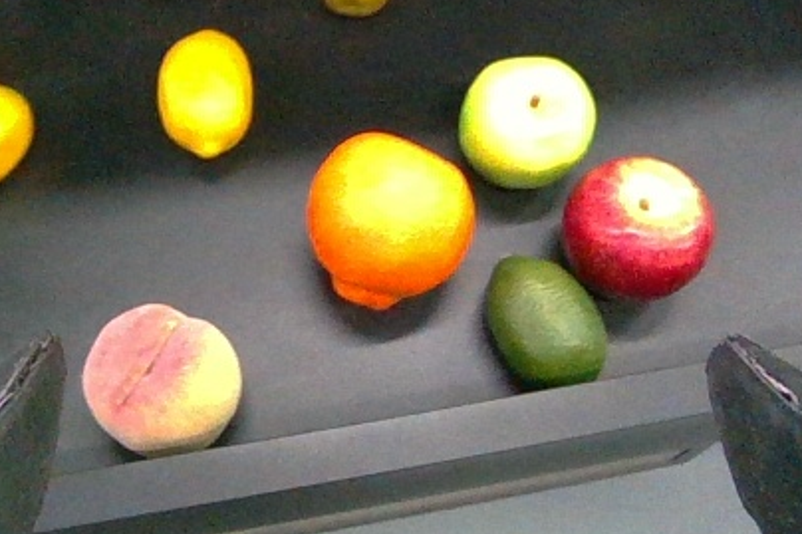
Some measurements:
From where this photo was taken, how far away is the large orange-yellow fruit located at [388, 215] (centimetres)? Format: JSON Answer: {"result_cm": 42.4}
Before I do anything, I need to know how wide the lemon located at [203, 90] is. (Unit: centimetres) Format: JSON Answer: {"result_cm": 6.3}
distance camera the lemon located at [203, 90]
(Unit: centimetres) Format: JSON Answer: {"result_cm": 50.8}
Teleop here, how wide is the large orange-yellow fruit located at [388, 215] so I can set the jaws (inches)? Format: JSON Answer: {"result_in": 3.8}
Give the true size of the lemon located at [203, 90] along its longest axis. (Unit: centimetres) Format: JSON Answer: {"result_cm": 8.9}
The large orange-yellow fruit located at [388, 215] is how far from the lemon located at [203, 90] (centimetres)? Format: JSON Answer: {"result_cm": 15.9}
